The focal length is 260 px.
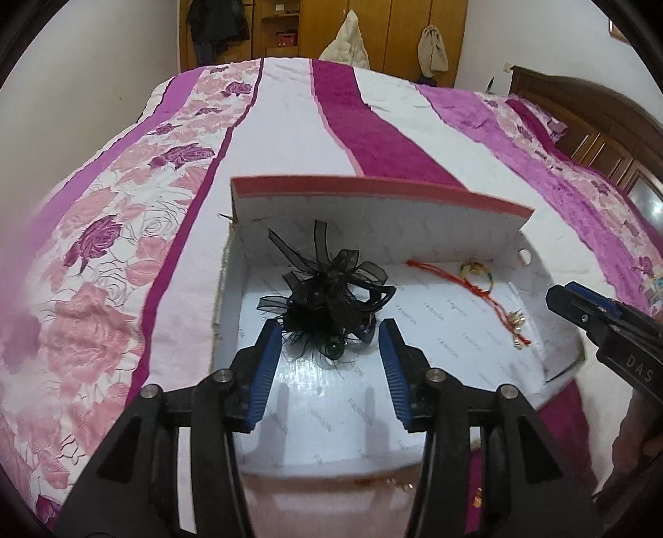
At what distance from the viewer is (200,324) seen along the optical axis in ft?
0.546

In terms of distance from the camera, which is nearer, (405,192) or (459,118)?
(405,192)

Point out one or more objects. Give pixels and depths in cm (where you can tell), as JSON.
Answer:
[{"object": "black ribbon hair ornament", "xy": [332, 290], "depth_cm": 15.3}, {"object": "wooden headboard", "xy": [603, 123]}, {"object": "green bead", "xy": [334, 351], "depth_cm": 16.0}, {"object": "white box", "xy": [373, 215], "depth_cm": 18.6}]

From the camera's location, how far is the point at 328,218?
182 millimetres

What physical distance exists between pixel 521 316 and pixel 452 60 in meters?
2.770

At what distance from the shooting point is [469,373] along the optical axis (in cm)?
16.4

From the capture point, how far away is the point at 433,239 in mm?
215

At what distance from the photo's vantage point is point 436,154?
0.452 metres

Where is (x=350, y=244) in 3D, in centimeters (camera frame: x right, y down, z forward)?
(1.6, -2.0, 20.6)

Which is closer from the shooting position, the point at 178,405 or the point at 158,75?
the point at 178,405

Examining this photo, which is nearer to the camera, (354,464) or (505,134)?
(354,464)

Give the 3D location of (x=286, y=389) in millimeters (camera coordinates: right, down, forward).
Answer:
(-28, 76, 147)

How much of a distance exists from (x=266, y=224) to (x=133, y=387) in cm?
15.8

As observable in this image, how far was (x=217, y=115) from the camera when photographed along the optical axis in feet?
1.701

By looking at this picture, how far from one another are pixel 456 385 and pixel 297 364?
11.3 centimetres

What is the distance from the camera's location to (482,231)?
0.211m

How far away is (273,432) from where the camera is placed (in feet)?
0.418

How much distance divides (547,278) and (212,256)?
0.317 metres
